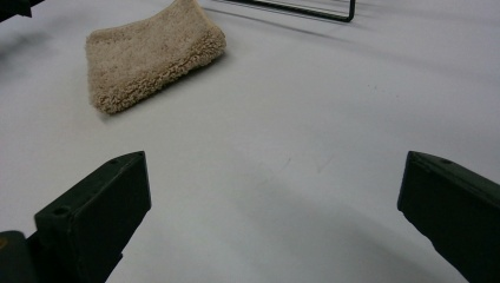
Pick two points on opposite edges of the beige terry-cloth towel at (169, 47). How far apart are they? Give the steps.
Physical span ≈ 12.8 cm
Edges: (89, 78), (218, 29)
Span in pixels = √((218 - 89)² + (78 - 29)²) = 138 px
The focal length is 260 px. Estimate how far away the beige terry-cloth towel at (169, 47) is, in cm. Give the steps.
Distance = focal length × physical span / span in pixels = 260 × 12.8 / 138 = 24.1 cm
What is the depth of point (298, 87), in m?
0.19
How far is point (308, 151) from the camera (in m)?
0.16
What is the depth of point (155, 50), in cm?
24.3
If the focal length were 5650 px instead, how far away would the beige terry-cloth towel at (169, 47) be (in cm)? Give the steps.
Distance = focal length × physical span / span in pixels = 5650 × 12.8 / 138 = 524.1 cm
